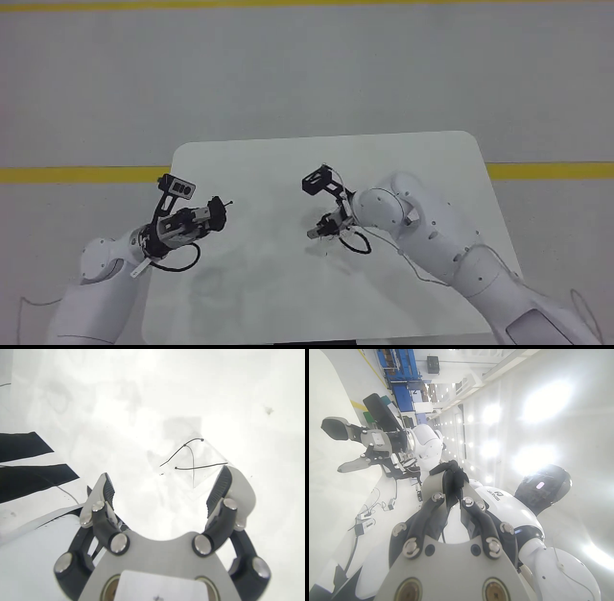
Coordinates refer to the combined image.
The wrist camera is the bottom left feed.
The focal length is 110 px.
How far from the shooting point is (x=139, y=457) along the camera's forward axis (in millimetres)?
253

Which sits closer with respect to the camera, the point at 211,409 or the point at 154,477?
the point at 211,409

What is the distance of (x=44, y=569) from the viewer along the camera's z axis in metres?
0.29

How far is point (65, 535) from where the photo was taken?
1.155 feet

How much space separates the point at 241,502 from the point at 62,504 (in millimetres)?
1975

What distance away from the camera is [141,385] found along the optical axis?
19.8cm

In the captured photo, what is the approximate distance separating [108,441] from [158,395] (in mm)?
155

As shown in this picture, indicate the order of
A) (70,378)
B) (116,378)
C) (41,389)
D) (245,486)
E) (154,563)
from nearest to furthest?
(154,563) < (245,486) < (116,378) < (70,378) < (41,389)

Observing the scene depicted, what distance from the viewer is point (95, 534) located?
7.6cm

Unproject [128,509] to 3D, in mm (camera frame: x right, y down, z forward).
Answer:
(-66, 94, 323)

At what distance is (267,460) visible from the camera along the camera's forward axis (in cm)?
16.7

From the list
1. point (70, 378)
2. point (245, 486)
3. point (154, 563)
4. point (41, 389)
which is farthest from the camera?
point (41, 389)

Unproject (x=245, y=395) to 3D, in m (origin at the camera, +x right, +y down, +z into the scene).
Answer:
(0.145, -0.123, 0.148)

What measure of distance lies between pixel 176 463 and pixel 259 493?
16.2 cm

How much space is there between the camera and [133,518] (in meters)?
0.33

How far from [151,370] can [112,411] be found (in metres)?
0.11

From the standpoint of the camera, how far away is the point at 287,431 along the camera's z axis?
5.71 inches

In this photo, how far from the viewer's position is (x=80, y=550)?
76mm

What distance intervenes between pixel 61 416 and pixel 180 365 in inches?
12.26

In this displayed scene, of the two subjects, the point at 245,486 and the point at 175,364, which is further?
the point at 175,364

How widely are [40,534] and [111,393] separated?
39.3 cm

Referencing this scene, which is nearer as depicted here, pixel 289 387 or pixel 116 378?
pixel 289 387

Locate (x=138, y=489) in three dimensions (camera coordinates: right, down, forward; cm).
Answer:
(-3.4, 3.3, 28.6)
